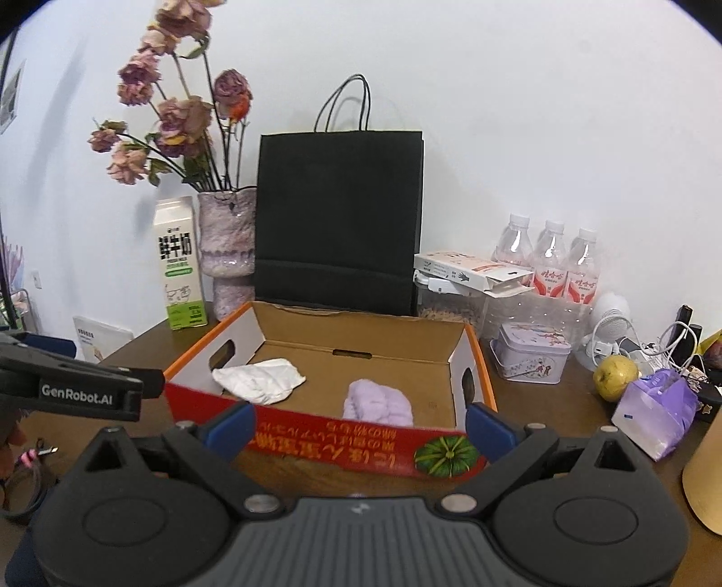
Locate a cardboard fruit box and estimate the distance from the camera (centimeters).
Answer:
(334,440), 28.4 centimeters

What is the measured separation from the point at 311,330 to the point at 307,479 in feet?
0.83

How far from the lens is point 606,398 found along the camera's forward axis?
382 millimetres

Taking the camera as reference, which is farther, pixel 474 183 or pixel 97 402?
pixel 474 183

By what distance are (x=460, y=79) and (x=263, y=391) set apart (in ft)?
1.82

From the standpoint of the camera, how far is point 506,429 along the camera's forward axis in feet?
0.32

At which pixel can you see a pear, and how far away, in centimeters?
(616, 370), 37.0 centimeters

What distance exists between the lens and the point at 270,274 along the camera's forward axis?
1.711 feet

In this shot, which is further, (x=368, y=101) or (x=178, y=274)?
(x=178, y=274)

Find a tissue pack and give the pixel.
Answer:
[654, 411]

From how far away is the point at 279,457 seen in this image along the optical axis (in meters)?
0.31

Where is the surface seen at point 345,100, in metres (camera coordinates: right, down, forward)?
(-0.028, -0.390, 0.483)

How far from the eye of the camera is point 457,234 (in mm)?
534

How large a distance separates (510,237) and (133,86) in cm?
68.5

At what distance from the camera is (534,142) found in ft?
1.42

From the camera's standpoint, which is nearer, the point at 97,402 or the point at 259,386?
the point at 97,402

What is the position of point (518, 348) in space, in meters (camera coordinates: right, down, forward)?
(0.218, 0.031, 0.433)

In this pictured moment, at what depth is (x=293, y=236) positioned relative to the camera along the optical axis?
1.606 feet

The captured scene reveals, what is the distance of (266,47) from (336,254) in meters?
0.46

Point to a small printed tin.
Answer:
(533, 357)

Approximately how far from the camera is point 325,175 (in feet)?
1.45
